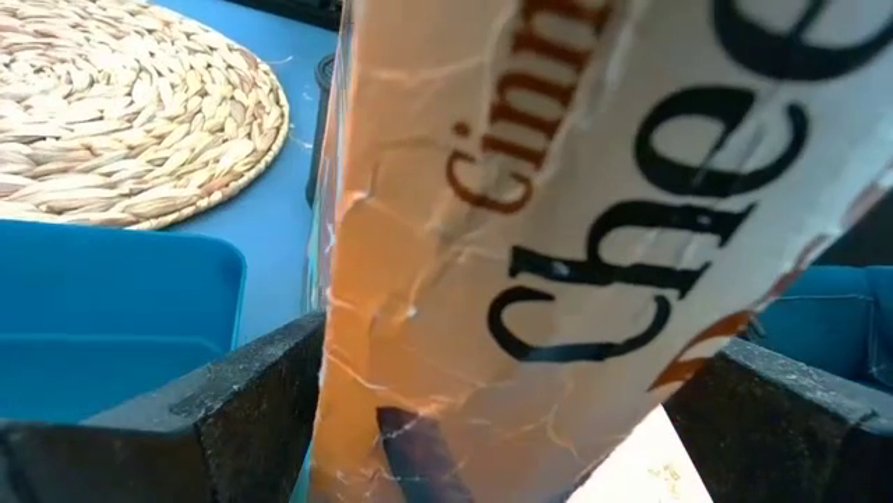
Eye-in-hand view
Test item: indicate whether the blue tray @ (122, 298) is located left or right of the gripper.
Left.
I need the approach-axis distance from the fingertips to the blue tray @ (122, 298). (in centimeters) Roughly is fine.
8 cm.
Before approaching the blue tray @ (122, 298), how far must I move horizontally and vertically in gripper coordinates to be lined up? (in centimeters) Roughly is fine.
Left: 15 cm, down: 3 cm.
